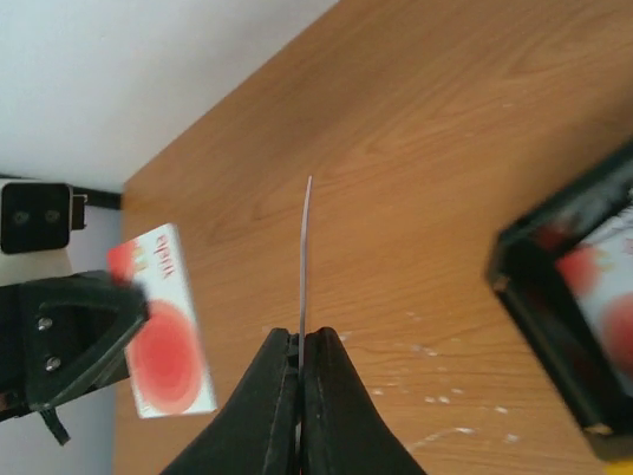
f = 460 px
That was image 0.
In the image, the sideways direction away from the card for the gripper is right.
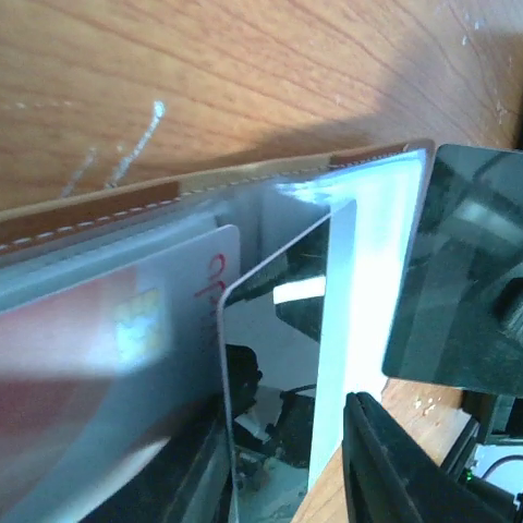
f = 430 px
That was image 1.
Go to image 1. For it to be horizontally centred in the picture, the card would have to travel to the right.
